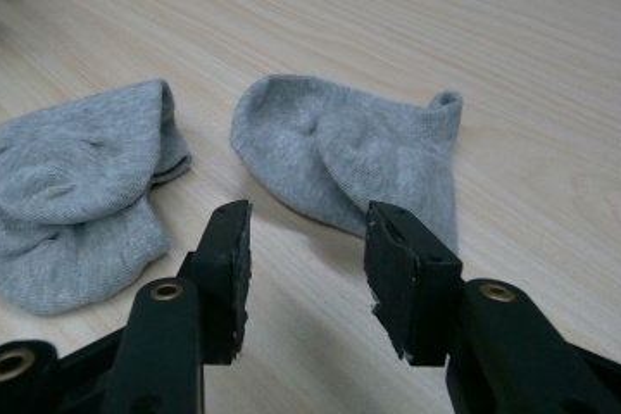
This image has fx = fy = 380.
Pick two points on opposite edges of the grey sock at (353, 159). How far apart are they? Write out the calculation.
True size ≈ 9.3 cm
Edge pixels: (233, 147), (449, 170)
Size in the image = √((449 - 233)² + (170 - 147)²) = 217 px
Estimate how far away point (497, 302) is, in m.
0.064
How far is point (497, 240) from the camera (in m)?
0.149
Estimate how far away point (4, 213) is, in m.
0.151
